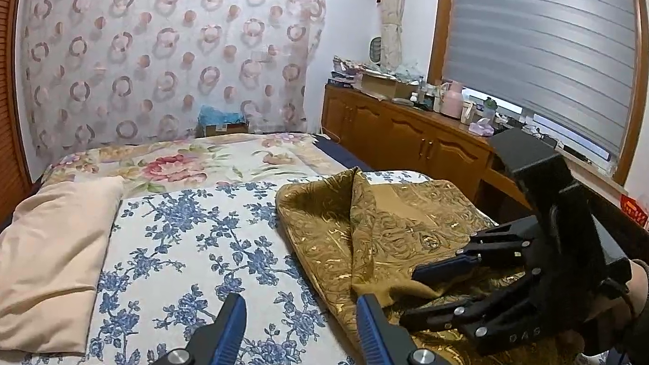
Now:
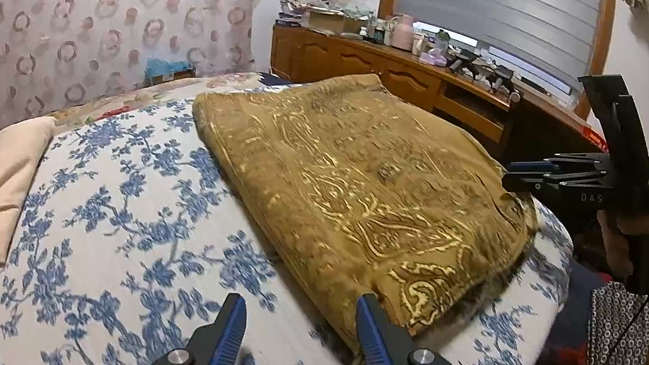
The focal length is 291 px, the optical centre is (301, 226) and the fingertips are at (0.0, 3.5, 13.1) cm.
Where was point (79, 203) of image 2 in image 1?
[168, 300]
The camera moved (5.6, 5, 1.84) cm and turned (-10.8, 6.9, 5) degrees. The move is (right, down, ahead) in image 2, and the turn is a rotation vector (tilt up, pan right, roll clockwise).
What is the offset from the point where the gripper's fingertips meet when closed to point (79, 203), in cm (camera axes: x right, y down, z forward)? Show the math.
Match in image 1: (168, 300)
Lens distortion: too large to triangulate
Depth by eye ≈ 18.8 cm
Right of the camera ≈ -18.4 cm
Down from the camera ≈ -1.9 cm
From the fingertips = (right, down, depth) - fingertips = (-18.4, -1.9, 18.8) - (0.0, 3.5, 13.1) = (-18.4, -5.4, 5.7) cm
Between the fingers? no
